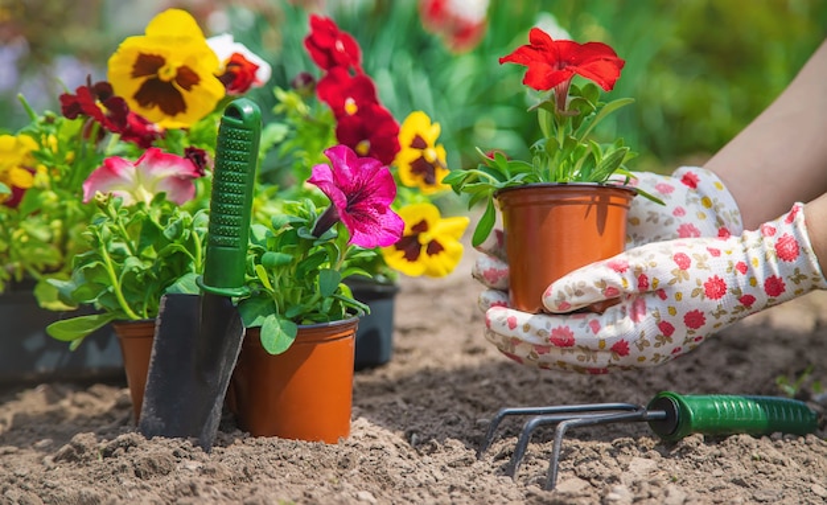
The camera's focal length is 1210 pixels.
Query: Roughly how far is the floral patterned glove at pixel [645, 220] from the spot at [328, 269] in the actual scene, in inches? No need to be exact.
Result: The distance is about 10 in.
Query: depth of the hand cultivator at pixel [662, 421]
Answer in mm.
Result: I'd say 825 mm.
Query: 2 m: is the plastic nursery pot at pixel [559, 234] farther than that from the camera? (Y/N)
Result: N
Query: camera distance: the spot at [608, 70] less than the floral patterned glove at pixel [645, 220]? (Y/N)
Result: Y
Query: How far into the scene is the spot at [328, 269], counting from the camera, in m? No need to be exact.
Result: That's 0.81 m.
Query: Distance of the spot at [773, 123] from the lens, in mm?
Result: It's 991 mm away.
